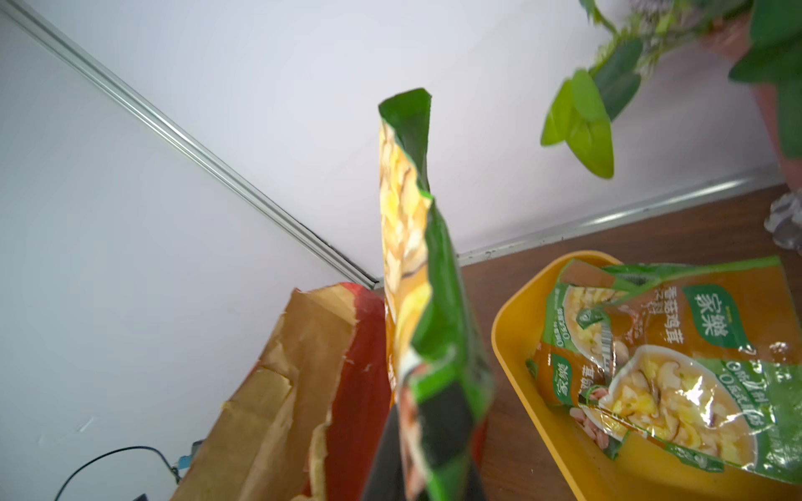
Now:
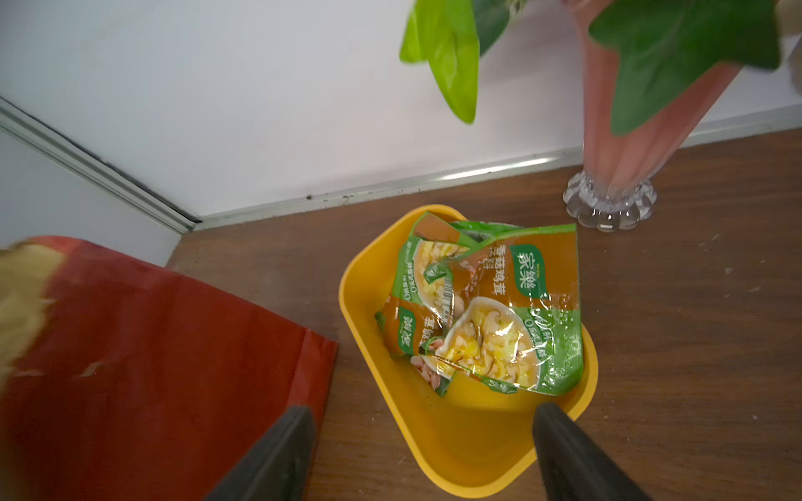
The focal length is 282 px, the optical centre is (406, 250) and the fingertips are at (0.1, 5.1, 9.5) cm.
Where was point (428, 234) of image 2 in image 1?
[577, 280]
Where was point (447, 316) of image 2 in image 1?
[609, 365]
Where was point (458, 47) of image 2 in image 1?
[591, 126]
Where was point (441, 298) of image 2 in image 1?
[599, 346]
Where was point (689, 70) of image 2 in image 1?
out of view
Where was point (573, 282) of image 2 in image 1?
[790, 327]
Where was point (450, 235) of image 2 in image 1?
[603, 280]
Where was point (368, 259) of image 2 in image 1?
[515, 307]
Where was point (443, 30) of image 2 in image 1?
[575, 118]
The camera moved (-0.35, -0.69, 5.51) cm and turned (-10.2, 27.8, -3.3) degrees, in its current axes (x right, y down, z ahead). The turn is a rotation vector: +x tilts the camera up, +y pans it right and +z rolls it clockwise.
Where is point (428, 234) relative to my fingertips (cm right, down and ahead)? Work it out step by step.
Same point in image 1: (577, 280)
Lens distortion: small
With the camera's turn undone = (577, 280) rotated by (10.2, -27.8, 3.3) degrees = (422, 233)
Disparity in x = 422 - 428 = -6 px, too small to triangulate
Depth by eye ~ 30.0 cm
Right of the camera = (x - centre x) * depth / focal length = (428 - 406) * 30.0 / 282 = 2.3 cm
Down from the camera = (y - centre y) * depth / focal length = (234 - 250) * 30.0 / 282 = -1.7 cm
Offset = (right, down, depth) - fingertips = (2.3, -1.7, 30.0) - (0.1, 5.1, 9.5) = (2.2, -6.8, 20.5) cm
Between the fingers? no
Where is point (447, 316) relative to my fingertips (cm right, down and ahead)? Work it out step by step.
Same point in image 1: (609, 365)
Lens distortion: small, but non-square pixels can throw off triangulation
Depth by eye ~ 26.2 cm
Right of the camera ~ 3.8 cm
Down from the camera ~ 5.7 cm
Offset = (right, down, depth) - fingertips = (3.8, 5.7, 26.2) - (0.1, 5.1, 9.5) = (3.7, 0.6, 16.7) cm
Between the fingers? no
